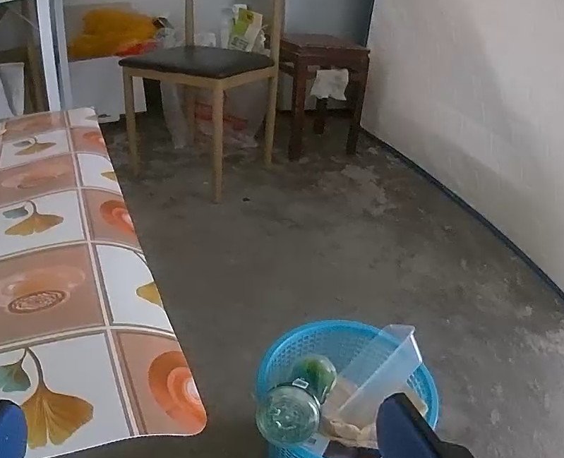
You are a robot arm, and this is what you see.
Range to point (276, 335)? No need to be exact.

36 in

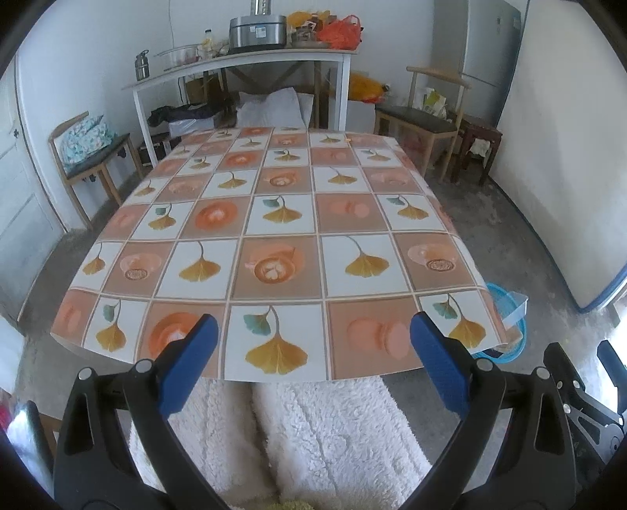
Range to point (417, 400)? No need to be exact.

22 in

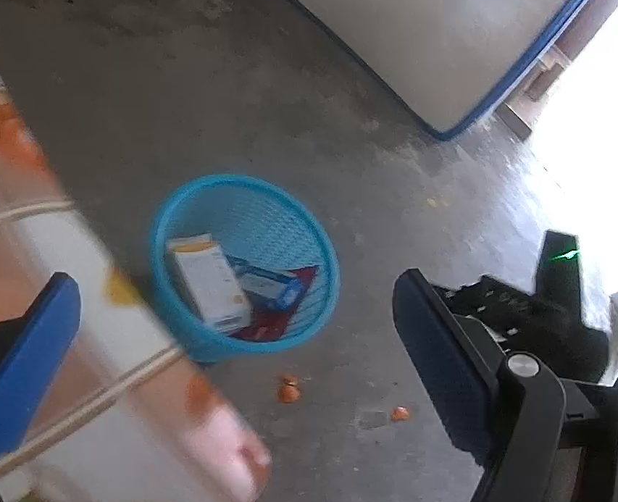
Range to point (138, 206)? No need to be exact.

30 in

